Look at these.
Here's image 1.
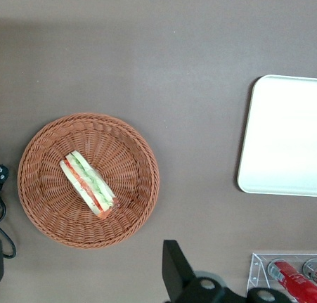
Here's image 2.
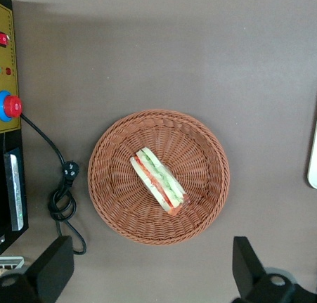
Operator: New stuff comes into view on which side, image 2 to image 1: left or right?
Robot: Right
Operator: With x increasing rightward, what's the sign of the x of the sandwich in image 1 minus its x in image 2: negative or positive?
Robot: Negative
